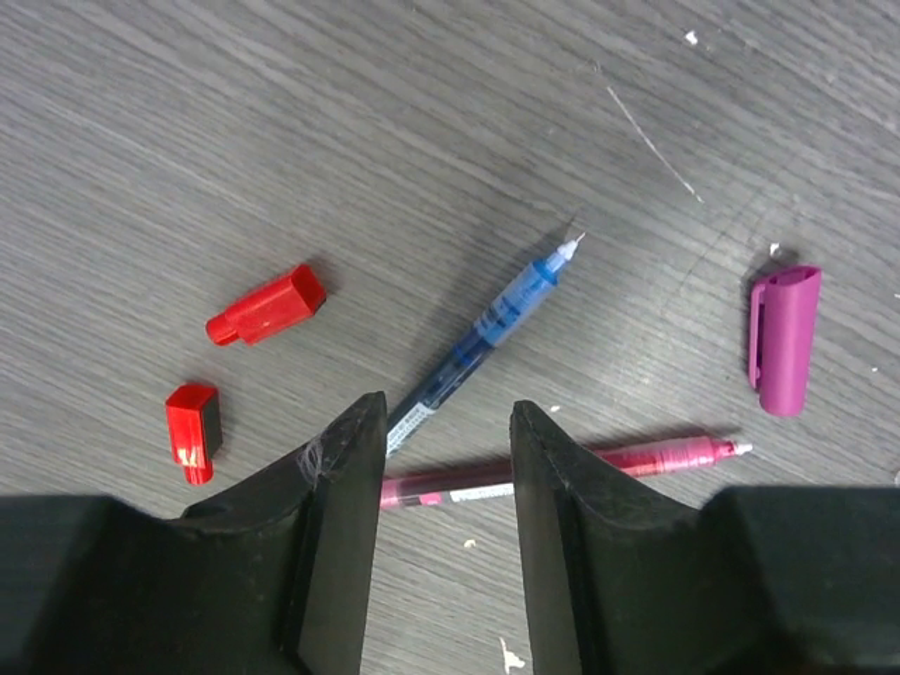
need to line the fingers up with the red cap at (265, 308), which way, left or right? For the red cap at (265, 308), it's left.
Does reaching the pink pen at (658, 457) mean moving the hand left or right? Right, as far as I can tell.
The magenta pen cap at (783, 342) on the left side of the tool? no
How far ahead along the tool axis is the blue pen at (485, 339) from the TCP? Approximately 0.5 inches.
